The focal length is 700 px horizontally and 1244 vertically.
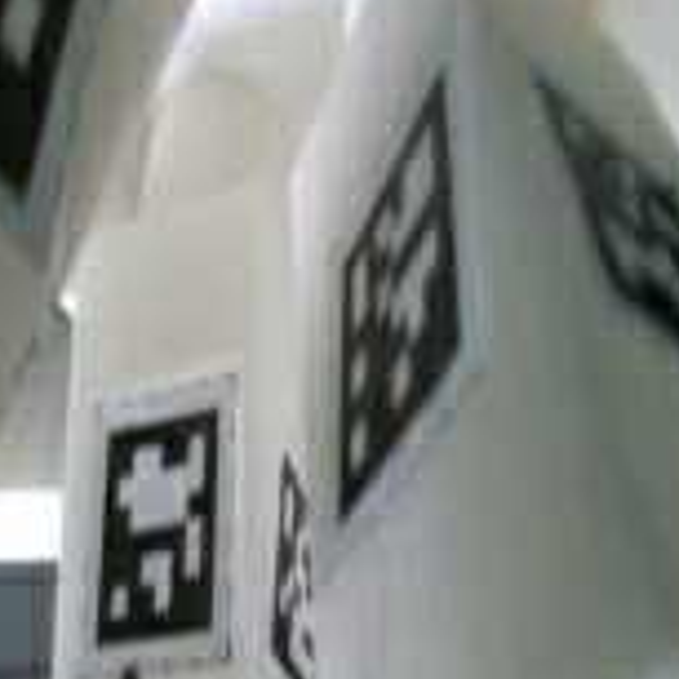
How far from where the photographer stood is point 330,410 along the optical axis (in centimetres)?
8.0

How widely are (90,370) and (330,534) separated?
0.218 feet

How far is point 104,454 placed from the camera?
0.397 feet

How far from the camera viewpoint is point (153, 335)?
12.3 centimetres

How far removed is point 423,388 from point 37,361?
15.0 centimetres

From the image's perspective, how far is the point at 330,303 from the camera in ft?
0.278

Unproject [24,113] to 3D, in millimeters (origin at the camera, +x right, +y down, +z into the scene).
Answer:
(-28, -12, 66)

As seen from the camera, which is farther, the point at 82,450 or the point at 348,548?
the point at 82,450

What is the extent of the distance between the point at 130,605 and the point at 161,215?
0.127ft

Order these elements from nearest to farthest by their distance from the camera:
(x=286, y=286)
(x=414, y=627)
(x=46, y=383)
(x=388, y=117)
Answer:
1. (x=414, y=627)
2. (x=388, y=117)
3. (x=286, y=286)
4. (x=46, y=383)

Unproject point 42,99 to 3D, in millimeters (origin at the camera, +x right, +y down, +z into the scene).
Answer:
(-28, -13, 68)

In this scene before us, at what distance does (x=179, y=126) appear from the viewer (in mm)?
140

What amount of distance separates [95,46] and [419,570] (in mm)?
45

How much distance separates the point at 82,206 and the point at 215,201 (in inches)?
2.11

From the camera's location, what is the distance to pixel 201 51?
13.8cm

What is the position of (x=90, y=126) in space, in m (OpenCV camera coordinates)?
(-0.025, -0.012, 0.073)

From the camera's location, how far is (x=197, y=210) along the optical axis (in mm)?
126

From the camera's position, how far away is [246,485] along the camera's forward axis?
0.370ft

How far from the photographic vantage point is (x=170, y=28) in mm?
87

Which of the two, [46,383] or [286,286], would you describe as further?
[46,383]

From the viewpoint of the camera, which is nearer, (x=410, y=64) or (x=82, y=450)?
(x=410, y=64)

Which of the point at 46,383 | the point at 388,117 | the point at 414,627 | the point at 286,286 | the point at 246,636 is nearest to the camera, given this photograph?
the point at 414,627

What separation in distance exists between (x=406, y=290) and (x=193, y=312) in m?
0.060
